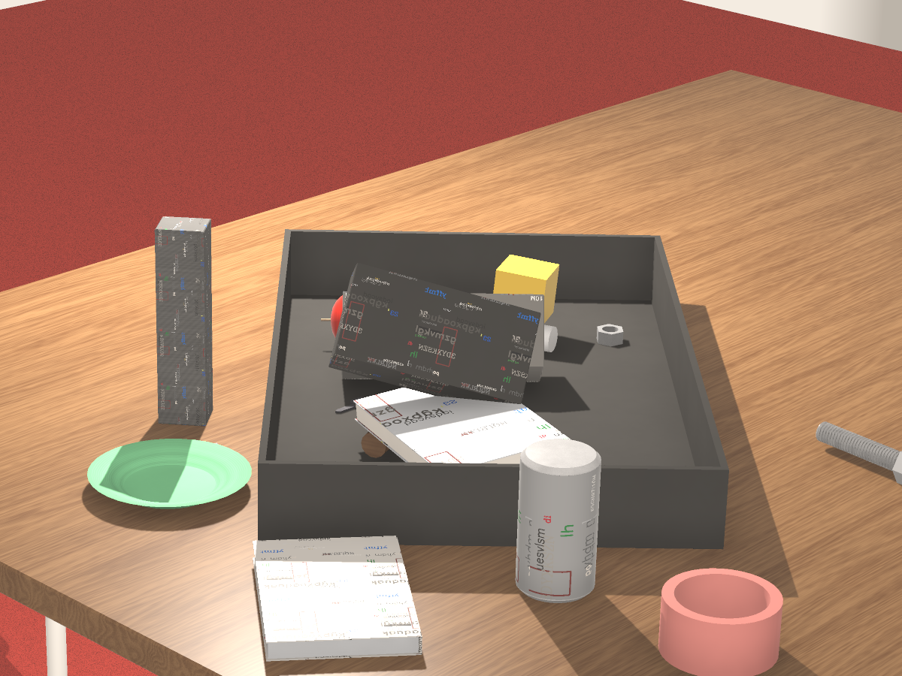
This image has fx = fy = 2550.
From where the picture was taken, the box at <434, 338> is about 2.3 m away.
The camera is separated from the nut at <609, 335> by 2.6 m.
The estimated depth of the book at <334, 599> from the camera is 2.1 m.
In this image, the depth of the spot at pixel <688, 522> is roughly 2.2 m.
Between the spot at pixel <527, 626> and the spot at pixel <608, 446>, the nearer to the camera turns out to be the spot at pixel <527, 626>.
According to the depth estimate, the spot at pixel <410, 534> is 2.2 m from the camera.
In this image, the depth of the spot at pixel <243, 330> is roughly 2.6 m.
